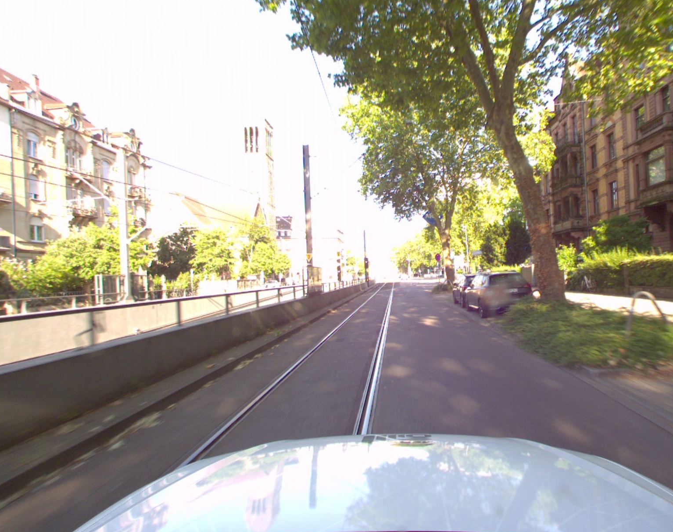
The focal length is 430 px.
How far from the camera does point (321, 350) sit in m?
8.82

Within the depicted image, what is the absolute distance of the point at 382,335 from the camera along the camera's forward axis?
1065 centimetres

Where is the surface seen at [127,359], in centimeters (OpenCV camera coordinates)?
(-259, 118, 578)

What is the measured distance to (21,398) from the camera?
422 centimetres

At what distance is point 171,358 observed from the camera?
22.2ft

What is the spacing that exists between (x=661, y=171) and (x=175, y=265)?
68.0 m

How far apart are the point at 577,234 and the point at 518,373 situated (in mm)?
32557

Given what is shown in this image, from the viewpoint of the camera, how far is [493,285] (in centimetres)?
1336

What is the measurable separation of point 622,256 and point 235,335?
1708 centimetres

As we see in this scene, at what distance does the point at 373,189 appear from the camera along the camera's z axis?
35.4 m

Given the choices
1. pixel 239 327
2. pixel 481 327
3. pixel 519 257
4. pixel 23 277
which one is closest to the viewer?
pixel 239 327

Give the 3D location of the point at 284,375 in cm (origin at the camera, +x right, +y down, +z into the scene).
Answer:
(-78, 171, 687)

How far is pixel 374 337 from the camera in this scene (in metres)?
10.2

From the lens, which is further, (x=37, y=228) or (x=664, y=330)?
(x=37, y=228)

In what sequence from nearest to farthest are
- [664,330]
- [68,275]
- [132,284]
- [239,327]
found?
[664,330], [239,327], [132,284], [68,275]

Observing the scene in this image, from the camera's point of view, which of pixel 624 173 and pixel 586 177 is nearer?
pixel 624 173

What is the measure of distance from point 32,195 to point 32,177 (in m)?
1.44

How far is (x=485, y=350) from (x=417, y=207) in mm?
31325

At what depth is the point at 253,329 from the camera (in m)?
10.4

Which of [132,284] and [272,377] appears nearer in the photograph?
[272,377]

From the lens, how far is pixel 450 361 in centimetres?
693

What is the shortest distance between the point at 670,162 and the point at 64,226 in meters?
47.8

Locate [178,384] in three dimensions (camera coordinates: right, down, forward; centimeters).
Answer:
(-204, 156, 593)
